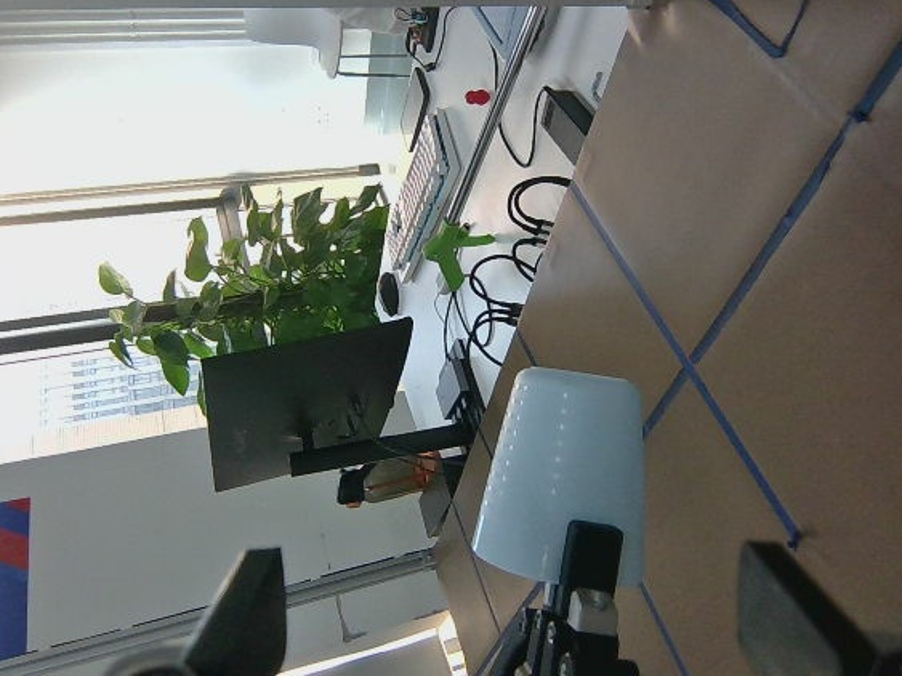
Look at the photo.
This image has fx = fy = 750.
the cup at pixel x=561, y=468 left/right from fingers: Right: 3 centimeters
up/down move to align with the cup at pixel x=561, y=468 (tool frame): Down: 3 centimeters
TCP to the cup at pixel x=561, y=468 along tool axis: 15 centimeters
